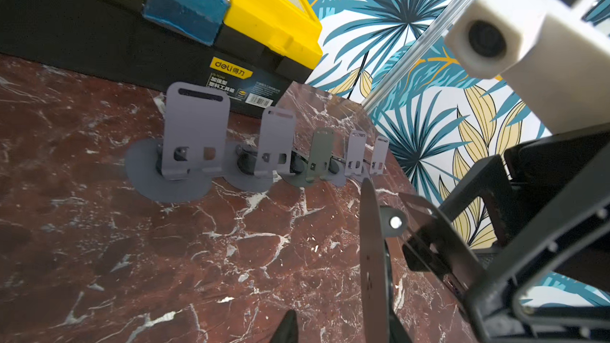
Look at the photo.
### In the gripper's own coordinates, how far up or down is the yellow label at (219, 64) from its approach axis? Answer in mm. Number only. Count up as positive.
69

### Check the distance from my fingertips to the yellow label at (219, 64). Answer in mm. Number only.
335

